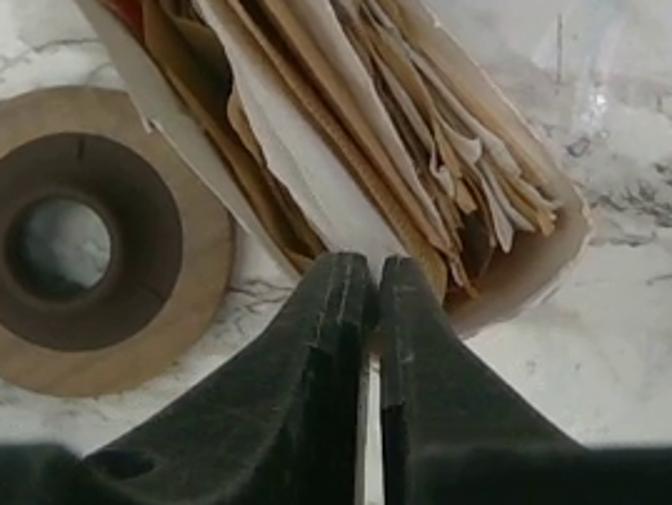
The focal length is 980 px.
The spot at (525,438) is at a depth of 7.9cm.
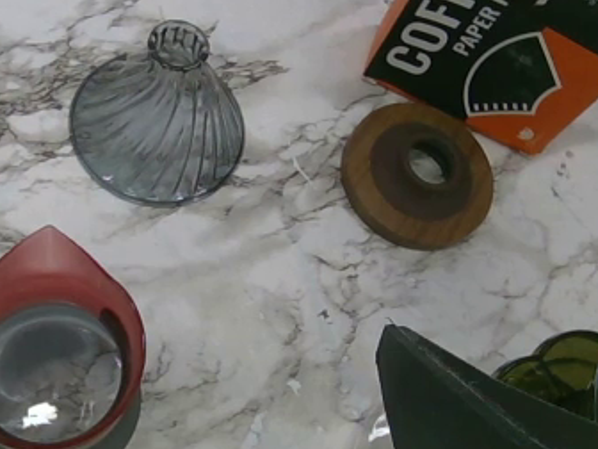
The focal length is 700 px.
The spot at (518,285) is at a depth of 46.6cm.
